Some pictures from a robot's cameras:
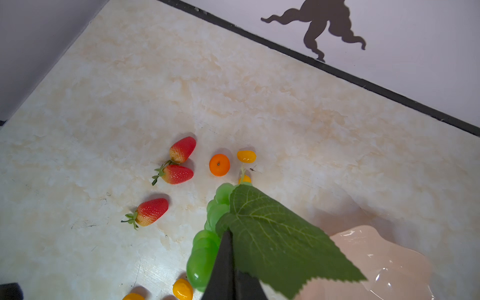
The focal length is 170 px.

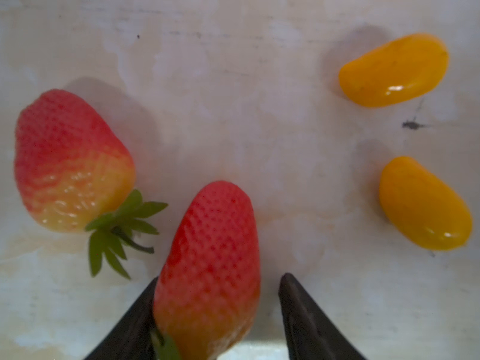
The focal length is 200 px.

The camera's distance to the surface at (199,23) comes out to four inches.
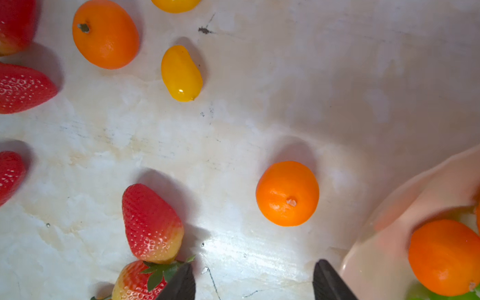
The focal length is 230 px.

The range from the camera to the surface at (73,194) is eight inches.
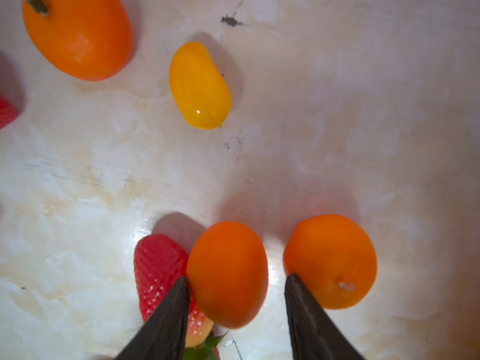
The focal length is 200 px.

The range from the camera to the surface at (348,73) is four inches.
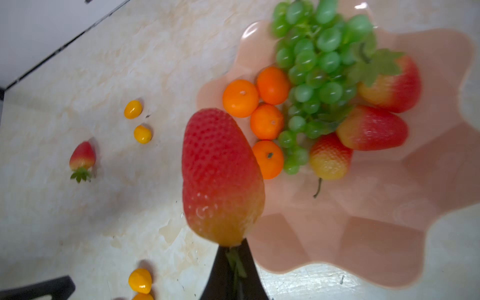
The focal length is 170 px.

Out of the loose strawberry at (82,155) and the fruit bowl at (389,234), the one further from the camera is the loose strawberry.
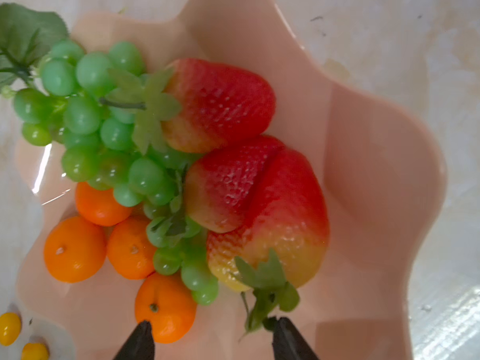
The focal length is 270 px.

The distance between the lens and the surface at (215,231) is six inches.
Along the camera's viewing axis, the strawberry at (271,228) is five inches out.
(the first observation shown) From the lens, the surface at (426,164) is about fifteen inches away.
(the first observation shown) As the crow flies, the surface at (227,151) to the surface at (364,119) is thirteen inches.
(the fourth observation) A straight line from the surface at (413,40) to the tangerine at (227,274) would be five inches long.
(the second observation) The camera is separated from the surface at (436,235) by three inches.
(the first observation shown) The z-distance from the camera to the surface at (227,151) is fifteen inches.
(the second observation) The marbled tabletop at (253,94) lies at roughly four inches from the camera.
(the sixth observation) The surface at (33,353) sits eleven inches from the camera.
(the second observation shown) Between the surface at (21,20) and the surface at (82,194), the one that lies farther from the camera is the surface at (21,20).
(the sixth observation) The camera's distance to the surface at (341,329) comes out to five inches.
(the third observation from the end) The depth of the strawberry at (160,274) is four inches.
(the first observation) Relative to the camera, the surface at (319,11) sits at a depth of fourteen inches.
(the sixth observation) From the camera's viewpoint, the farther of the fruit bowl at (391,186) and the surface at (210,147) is the surface at (210,147).
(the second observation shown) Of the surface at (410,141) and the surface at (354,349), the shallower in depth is the surface at (354,349).
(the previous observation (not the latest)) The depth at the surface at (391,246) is five inches.
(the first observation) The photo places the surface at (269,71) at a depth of seventeen inches.
